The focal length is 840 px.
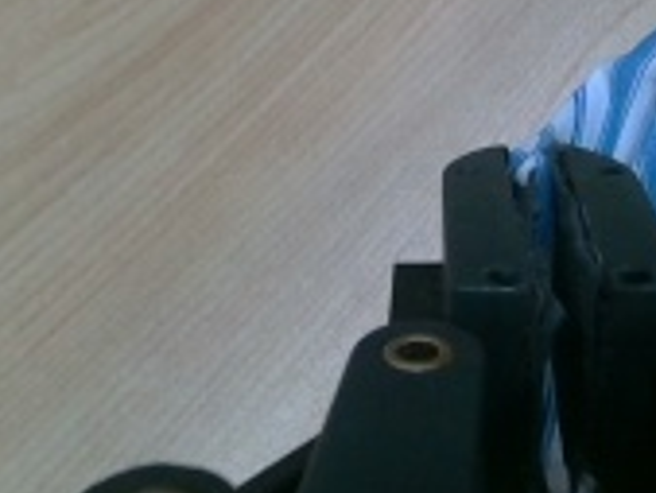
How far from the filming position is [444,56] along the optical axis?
17.9 cm

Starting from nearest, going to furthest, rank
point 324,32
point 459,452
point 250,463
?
point 459,452
point 250,463
point 324,32

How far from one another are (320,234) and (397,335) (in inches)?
3.94

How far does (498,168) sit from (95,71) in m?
0.12

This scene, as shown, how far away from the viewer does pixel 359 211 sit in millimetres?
173

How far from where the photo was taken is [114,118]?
0.19 m

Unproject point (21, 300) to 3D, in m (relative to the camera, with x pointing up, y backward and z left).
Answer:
(-0.010, -0.179, 0.060)

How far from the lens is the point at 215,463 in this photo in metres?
0.17

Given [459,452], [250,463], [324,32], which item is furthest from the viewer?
[324,32]

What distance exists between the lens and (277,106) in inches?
7.17

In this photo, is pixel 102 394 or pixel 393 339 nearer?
pixel 393 339

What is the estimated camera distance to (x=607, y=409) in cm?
7.4

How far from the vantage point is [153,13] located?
0.631 ft

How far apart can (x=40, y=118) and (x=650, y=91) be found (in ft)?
0.46

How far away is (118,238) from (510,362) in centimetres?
12.0

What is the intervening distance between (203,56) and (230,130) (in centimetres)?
1.9

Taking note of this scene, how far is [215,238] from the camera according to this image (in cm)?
17.6

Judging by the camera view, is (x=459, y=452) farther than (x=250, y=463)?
No

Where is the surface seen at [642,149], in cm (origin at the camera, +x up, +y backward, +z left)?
(1.1, -9.1, -3.6)

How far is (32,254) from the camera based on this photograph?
182mm

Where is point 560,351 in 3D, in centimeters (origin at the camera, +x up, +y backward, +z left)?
(-1.1, -8.5, -2.4)
